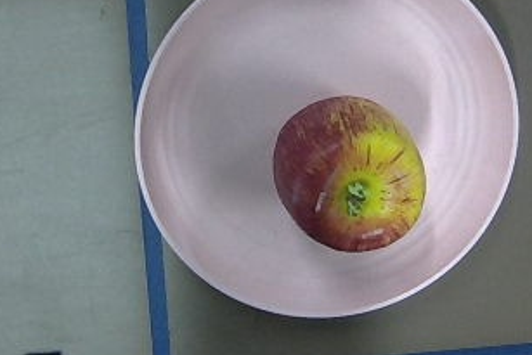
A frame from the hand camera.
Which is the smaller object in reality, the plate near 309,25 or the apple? apple
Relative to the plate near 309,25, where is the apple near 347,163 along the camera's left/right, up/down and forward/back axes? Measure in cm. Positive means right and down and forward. 1.2, 6.4, -5.1
